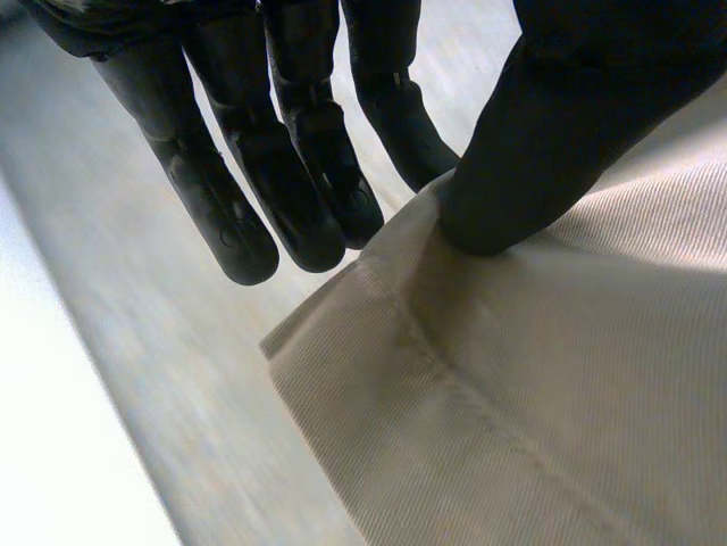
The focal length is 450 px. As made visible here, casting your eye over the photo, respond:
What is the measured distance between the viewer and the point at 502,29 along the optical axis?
0.83 meters
